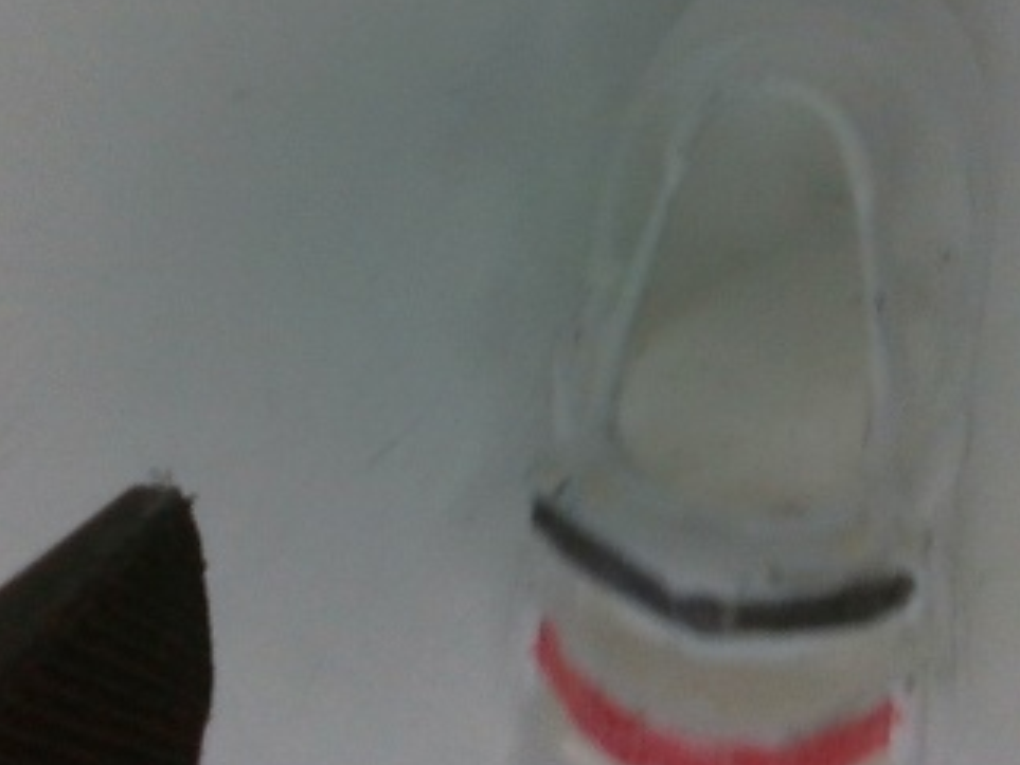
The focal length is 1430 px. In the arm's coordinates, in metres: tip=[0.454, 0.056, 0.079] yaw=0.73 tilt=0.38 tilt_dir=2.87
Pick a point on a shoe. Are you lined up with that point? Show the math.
Shoe: at (764, 388)
Where the gripper would land: (706, 473)
Offset right in the picture ≈ 0.007 m
Offset up in the picture ≈ 0.011 m
Picture right, in the arm's axes = (cos(yaw), sin(yaw)) = (cos(0.73), sin(0.73)) = (0.745, 0.667)
Picture up, in the arm's axes = (-sin(yaw), cos(yaw)) = (-0.667, 0.745)
Move = offset right × picture right + offset up × picture up = 0.007 × (0.745, 0.667) + 0.011 × (-0.667, 0.745) = (-0.002, 0.013) m
Target = tip + move = (0.454, 0.056) + (-0.002, 0.013) = (0.452, 0.069) m
Length of the move = √((-0.002)² + 0.013²) = 0.013 m
Lined up (within 0.02 m)? 0.013 < 0.02, so yes
